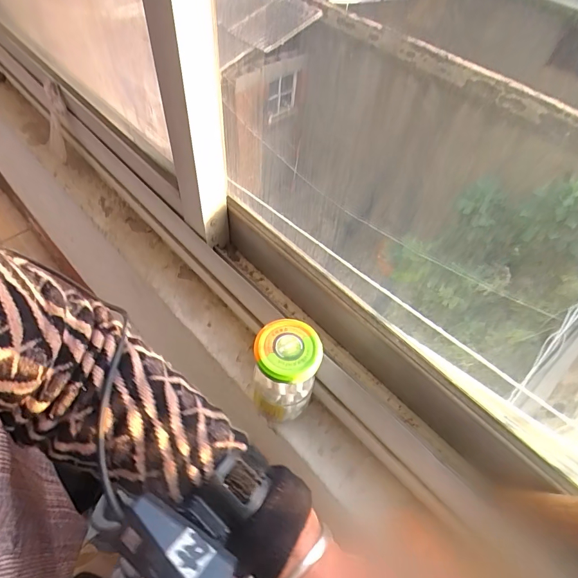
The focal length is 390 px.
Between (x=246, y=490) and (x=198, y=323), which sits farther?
(x=198, y=323)

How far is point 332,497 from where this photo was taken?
15.53 inches

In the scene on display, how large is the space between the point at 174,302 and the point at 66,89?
360 millimetres

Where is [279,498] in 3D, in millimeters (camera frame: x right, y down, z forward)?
(-6, 137, 259)

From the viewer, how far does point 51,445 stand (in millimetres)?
260

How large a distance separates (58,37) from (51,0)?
2.27 inches

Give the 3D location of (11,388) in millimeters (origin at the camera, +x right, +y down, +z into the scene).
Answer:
(-160, 58, 227)

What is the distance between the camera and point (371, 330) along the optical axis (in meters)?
0.376

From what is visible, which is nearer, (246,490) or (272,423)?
(246,490)

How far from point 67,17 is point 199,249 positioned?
1.255 ft

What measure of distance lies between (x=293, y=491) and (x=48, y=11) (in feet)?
2.321

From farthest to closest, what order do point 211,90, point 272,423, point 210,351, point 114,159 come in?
point 114,159, point 210,351, point 272,423, point 211,90

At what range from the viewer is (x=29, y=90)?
0.712m

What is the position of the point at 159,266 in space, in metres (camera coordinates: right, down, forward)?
(-0.178, -0.031, 0.542)

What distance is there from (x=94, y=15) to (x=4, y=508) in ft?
1.768

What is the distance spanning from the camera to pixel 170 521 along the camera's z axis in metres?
0.229

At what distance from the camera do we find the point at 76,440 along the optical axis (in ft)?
0.837

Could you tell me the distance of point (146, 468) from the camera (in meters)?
0.252

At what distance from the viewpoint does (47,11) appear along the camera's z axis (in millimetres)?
569

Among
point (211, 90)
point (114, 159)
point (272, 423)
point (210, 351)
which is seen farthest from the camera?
point (114, 159)

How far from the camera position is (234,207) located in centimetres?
44.7

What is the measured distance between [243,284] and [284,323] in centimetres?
10.5

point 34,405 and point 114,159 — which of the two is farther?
point 114,159
